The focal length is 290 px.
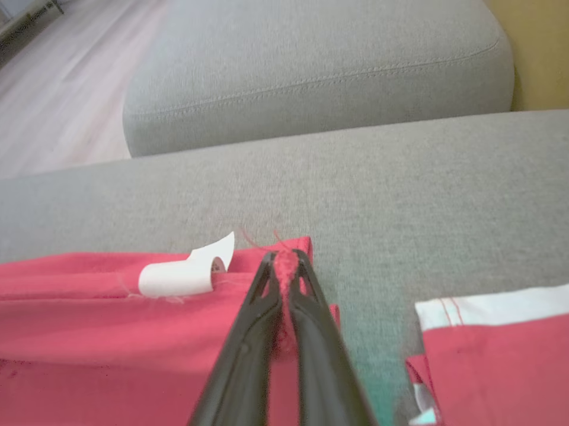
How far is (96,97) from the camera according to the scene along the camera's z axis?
124.6 centimetres

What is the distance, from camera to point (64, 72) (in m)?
1.499

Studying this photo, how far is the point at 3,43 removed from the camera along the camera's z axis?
2.120 metres

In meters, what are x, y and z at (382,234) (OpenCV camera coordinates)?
(0.058, 0.013, 0.174)

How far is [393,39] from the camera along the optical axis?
0.364 m

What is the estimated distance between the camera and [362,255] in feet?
0.547

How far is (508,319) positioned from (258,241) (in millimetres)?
132

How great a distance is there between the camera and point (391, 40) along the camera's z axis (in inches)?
14.33

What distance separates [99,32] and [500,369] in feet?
7.542

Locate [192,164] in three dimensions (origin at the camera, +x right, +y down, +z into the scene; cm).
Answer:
(-8.4, -4.5, 27.1)

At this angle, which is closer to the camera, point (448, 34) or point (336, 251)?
point (336, 251)

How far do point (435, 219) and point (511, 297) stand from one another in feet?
0.214

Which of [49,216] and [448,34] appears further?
[448,34]

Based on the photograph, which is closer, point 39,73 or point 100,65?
point 100,65

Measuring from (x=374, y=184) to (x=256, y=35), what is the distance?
320mm

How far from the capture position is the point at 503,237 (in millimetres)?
161

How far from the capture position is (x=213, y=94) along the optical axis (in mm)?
395
